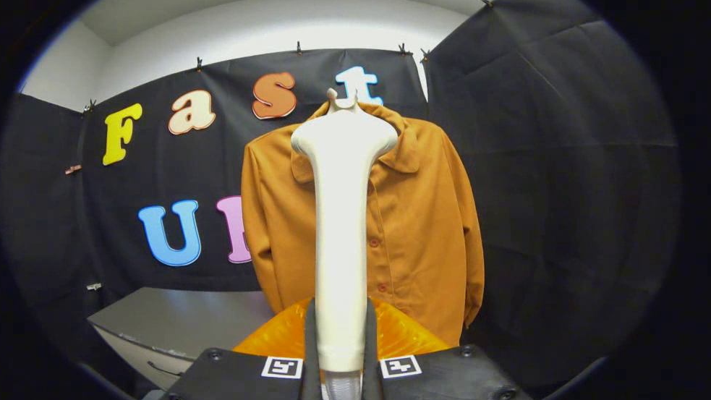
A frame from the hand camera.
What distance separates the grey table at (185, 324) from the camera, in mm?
339 mm.
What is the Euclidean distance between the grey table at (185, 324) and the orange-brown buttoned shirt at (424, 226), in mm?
553 mm.
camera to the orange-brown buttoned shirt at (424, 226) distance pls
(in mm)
416 mm.
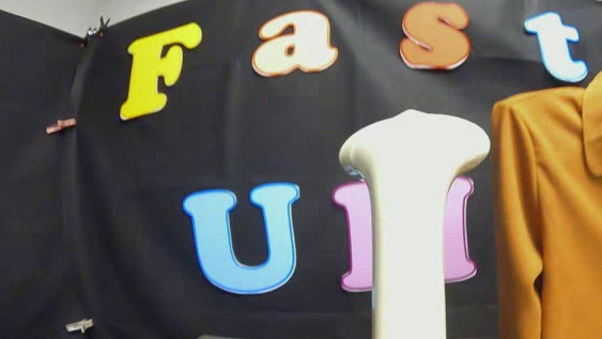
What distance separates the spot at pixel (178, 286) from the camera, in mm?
947 mm.
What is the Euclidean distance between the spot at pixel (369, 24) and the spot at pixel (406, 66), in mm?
196 mm.
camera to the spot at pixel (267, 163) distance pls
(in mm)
934 mm.
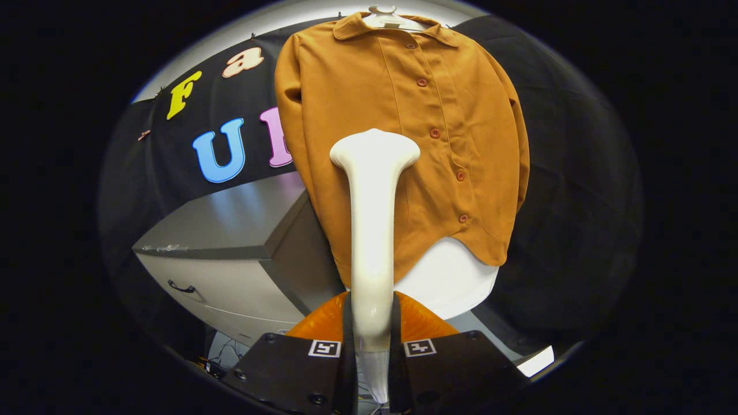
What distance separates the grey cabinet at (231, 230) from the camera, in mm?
175 mm.
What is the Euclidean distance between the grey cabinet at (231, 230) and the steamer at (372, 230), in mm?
168 mm.
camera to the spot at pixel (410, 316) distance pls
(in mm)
98 mm.
